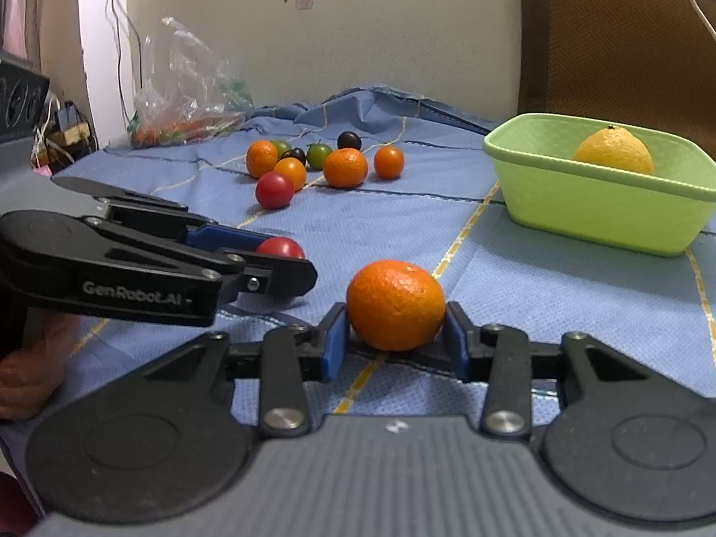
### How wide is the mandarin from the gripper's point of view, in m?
0.035

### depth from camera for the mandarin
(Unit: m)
0.125

